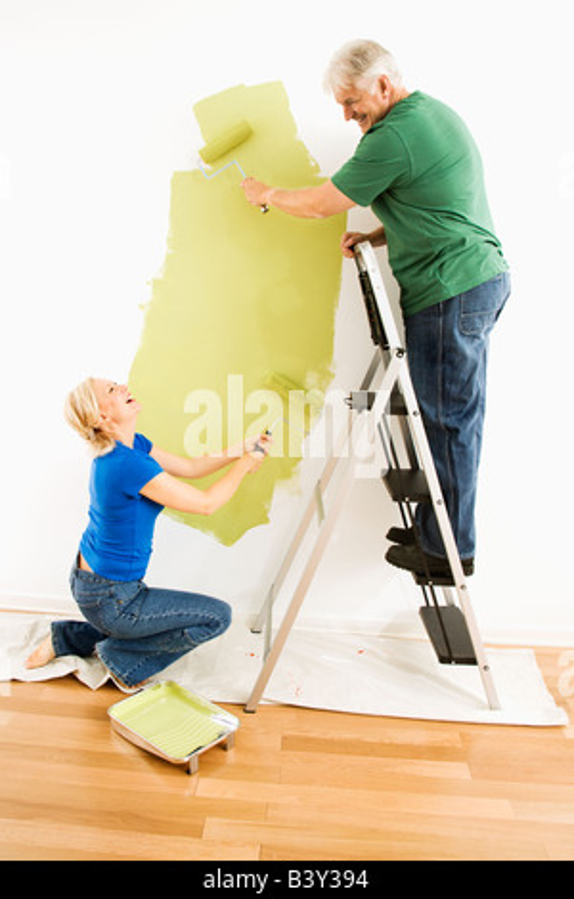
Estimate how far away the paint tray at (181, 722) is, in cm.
153.6
